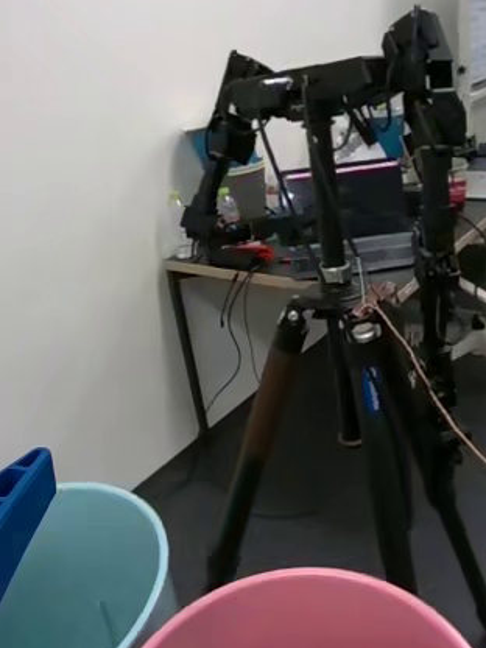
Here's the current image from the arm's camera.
<question>Depth to the black tripod at (359, 408), please. Use m. A rough figure will do. Just the number.</question>
<answer>0.8</answer>
<question>Which sits closer to the camera, the surface at (63, 452) or the surface at (209, 295), in this frame?</question>
<answer>surface at (63, 452)</answer>
<question>Work out whether the surface at (145, 64) or the surface at (315, 636) is the more distant one.</question>
<answer>surface at (145, 64)</answer>
<question>Which sits further from the lens, the surface at (354, 460) or the surface at (10, 321)?</question>
<answer>surface at (354, 460)</answer>
